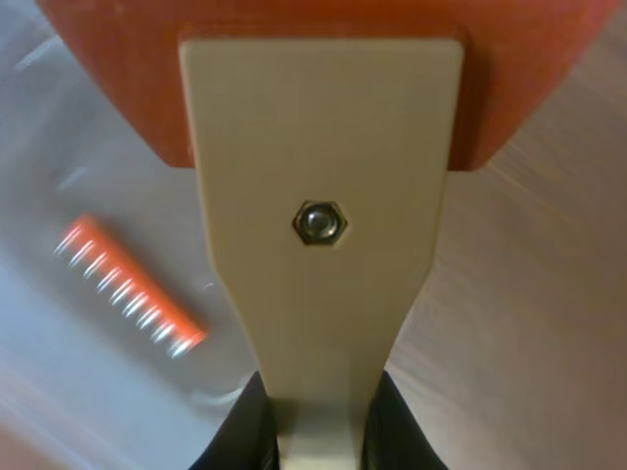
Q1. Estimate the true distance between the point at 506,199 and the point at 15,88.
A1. 37.3 cm.

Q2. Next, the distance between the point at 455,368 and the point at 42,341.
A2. 31.6 cm.

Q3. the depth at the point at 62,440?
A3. 31.9 cm.

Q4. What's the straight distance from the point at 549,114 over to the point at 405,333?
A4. 20.6 cm.

